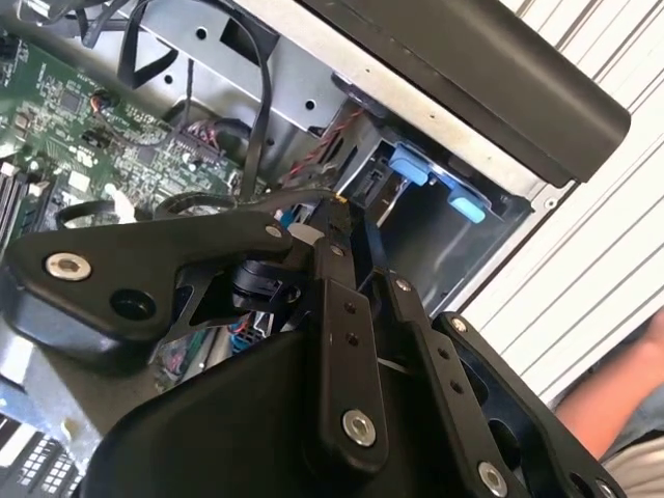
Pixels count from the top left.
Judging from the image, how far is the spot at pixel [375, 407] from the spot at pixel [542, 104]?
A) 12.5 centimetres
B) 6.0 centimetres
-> A
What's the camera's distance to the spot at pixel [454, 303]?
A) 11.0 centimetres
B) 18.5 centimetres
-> B
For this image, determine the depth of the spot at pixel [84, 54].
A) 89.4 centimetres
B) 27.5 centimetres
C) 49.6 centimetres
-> B
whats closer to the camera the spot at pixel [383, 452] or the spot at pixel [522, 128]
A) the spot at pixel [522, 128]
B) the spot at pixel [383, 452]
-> B
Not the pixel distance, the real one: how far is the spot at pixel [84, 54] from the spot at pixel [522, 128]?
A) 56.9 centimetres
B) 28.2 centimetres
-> B
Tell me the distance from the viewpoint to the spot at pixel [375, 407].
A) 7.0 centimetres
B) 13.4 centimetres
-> A
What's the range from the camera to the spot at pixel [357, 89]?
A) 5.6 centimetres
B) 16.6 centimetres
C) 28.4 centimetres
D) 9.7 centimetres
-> B
